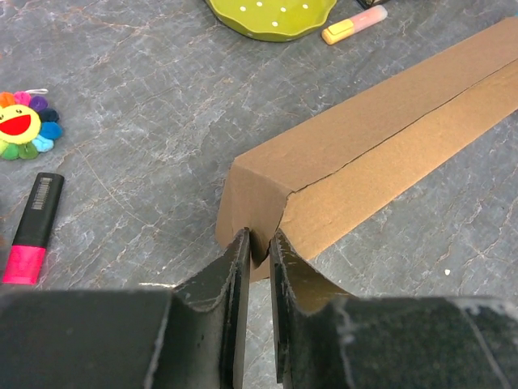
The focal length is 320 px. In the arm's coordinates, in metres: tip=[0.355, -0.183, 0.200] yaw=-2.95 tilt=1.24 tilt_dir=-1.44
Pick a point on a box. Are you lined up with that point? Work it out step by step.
Box: pixel (312, 182)
Spot straight below the gripper: (258, 237)
Offset right in the picture ≈ 0.021 m
Offset up in the picture ≈ 0.020 m
Picture right, in the arm's axes = (cos(yaw), sin(yaw)) = (cos(-2.95), sin(-2.95)) = (-0.982, -0.190)
Picture up, in the arm's axes = (-sin(yaw), cos(yaw)) = (0.190, -0.982)
Move = offset right × picture right + offset up × picture up = 0.021 × (-0.982, -0.190) + 0.020 × (0.190, -0.982) = (-0.017, -0.024) m
Goal = tip + move = (0.355, -0.183) + (-0.017, -0.024) = (0.338, -0.207) m
Distance to move = √((-0.017)² + (-0.024)²) = 0.029 m
Lined up (within 0.02 m)? 0.029 ≥ 0.02, so no
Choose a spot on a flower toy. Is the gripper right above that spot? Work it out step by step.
Flower toy: pixel (29, 127)
Spot straight below the gripper: (258, 237)
Offset right in the picture ≈ -0.208 m
Offset up in the picture ≈ 0.140 m
Picture right, in the arm's axes = (cos(yaw), sin(yaw)) = (cos(-2.95), sin(-2.95)) = (-0.982, -0.190)
Picture up, in the arm's axes = (-sin(yaw), cos(yaw)) = (0.190, -0.982)
Move = offset right × picture right + offset up × picture up = -0.208 × (-0.982, -0.190) + 0.140 × (0.190, -0.982) = (0.231, -0.098) m
Goal = tip + move = (0.355, -0.183) + (0.231, -0.098) = (0.586, -0.281) m
Distance to move = √(0.231² + (-0.098)²) = 0.251 m
Lined up (within 0.02 m)? 0.251 ≥ 0.02, so no
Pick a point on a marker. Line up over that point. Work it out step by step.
Marker: pixel (35, 227)
Spot straight below the gripper: (258, 237)
Offset right in the picture ≈ -0.185 m
Offset up in the picture ≈ 0.041 m
Picture right, in the arm's axes = (cos(yaw), sin(yaw)) = (cos(-2.95), sin(-2.95)) = (-0.982, -0.190)
Picture up, in the arm's axes = (-sin(yaw), cos(yaw)) = (0.190, -0.982)
Move = offset right × picture right + offset up × picture up = -0.185 × (-0.982, -0.190) + 0.041 × (0.190, -0.982) = (0.189, -0.005) m
Goal = tip + move = (0.355, -0.183) + (0.189, -0.005) = (0.544, -0.188) m
Distance to move = √(0.189² + (-0.005)²) = 0.189 m
Lined up before moving (within 0.02 m)? 0.189 ≥ 0.02, so no
